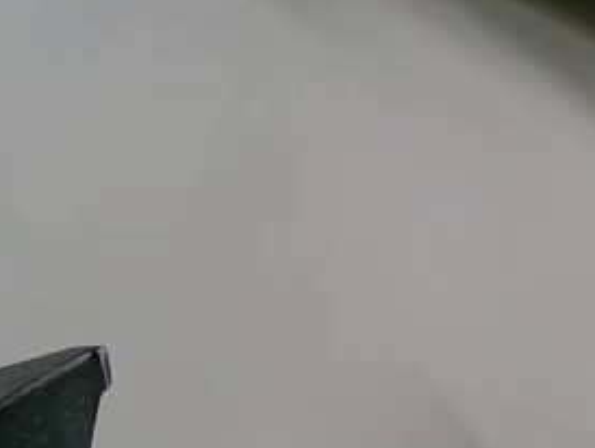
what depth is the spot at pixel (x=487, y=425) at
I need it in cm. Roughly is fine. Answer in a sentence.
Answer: From the lens, the spot at pixel (x=487, y=425) is about 14 cm away.
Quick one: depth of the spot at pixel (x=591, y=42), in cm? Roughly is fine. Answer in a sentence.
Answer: Looking through the camera, the spot at pixel (x=591, y=42) is about 27 cm away.
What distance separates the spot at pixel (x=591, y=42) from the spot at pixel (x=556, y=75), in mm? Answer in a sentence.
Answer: The vector from the spot at pixel (x=591, y=42) to the spot at pixel (x=556, y=75) has a length of 28 mm.
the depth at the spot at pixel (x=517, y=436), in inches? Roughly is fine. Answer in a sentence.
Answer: Along the camera's viewing axis, the spot at pixel (x=517, y=436) is 5 in out.
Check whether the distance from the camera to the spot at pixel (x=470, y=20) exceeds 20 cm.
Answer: yep
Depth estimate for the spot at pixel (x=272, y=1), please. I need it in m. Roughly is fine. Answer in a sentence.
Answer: Seen from the camera, the spot at pixel (x=272, y=1) lies at a depth of 0.28 m.
